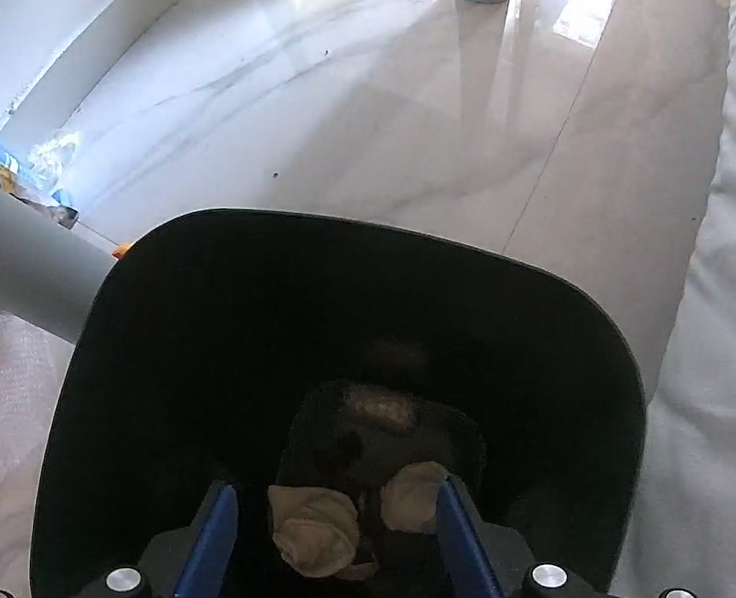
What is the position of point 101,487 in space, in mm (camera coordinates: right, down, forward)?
(-125, 85, 181)

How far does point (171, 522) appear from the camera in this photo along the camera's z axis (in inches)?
9.32

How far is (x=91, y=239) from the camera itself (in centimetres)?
53.5

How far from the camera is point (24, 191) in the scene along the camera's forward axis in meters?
0.458

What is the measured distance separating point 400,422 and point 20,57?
0.753 m

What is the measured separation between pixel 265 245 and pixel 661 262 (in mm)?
439

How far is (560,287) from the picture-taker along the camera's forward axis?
15.5 centimetres

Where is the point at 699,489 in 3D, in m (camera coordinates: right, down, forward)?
(0.121, 0.062, 0.127)

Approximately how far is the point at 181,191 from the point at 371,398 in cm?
34.8

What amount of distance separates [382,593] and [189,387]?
0.254m

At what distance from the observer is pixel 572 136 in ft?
1.635

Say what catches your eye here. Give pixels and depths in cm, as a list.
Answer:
- dark teal trash bin (580, 339): 16.0 cm

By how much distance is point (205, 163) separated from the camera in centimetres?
54.4

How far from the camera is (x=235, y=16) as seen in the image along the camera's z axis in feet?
2.115

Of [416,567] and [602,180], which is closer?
[416,567]

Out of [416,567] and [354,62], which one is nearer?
[416,567]

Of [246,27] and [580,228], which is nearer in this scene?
[580,228]

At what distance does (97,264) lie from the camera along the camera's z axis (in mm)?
253
